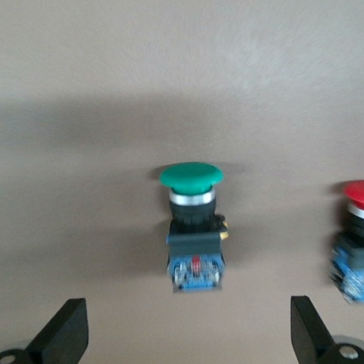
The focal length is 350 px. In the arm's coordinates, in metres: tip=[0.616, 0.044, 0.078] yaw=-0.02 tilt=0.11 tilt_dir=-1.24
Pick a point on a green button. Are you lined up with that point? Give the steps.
Green button: at (191, 230)
Spot straight below the gripper: (190, 258)
Error right in the picture ~ 0.001 m
Error up in the picture ~ 0.016 m
Picture right, in the arm's axes = (cos(yaw), sin(yaw)) = (cos(-0.02), sin(-0.02)) = (1.000, -0.020)
Picture up, in the arm's axes = (-sin(yaw), cos(yaw)) = (0.020, 1.000)
Move = error right * picture right + error up * picture up = 0.001 * (1.000, -0.020) + 0.016 * (0.020, 1.000) = (0.001, 0.016) m
Target = tip + move = (0.616, 0.044) + (0.001, 0.016) = (0.617, 0.060) m
Distance to move = sqrt(0.001**2 + 0.016**2) = 0.016 m
Lined up (within 0.02 m)? 0.016 < 0.02, so yes
